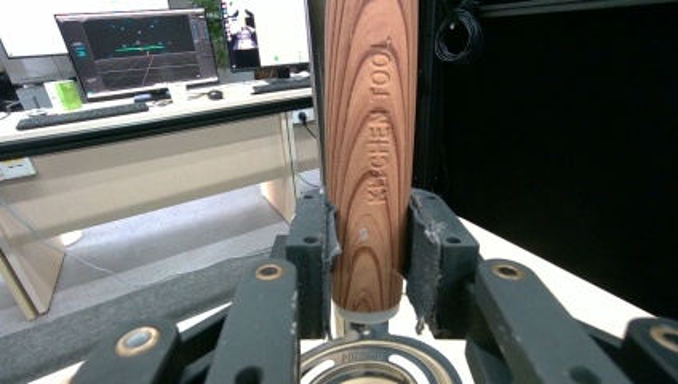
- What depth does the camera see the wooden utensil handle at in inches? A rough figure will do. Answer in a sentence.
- From the viewpoint of this photo, the wooden utensil handle is 4 in away.
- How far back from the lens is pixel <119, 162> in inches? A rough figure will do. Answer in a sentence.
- The depth of pixel <119, 162> is 66 in.
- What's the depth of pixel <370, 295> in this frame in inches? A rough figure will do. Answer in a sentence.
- Pixel <370, 295> has a depth from the camera of 4 in.
